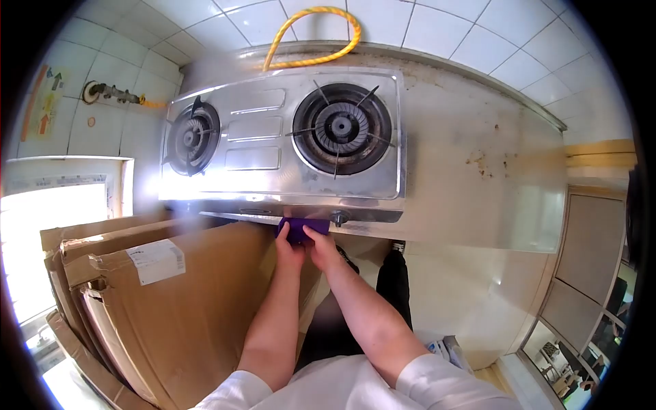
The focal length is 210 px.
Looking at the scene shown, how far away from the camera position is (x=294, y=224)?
55.9cm

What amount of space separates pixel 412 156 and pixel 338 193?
0.426 metres

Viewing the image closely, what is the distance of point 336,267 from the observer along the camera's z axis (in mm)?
465

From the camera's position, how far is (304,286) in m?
1.165

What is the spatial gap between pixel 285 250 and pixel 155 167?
52.3 cm

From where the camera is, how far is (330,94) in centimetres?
42.6

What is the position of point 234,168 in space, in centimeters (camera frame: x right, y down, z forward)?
(-22.0, -12.0, 48.3)

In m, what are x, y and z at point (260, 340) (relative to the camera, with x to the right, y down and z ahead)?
(-0.113, 0.224, 0.321)

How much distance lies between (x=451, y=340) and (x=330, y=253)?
5.939 ft

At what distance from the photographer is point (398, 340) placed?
294 mm

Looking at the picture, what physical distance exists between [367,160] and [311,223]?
222 millimetres

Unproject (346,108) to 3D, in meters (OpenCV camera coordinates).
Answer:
(0.052, -0.243, 0.426)

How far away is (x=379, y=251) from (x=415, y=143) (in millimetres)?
777

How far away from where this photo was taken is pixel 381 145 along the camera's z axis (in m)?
0.425

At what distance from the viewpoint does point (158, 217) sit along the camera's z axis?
0.544m

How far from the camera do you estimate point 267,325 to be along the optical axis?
1.130 feet

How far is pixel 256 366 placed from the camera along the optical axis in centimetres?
26.7

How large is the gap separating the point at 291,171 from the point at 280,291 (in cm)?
26.5
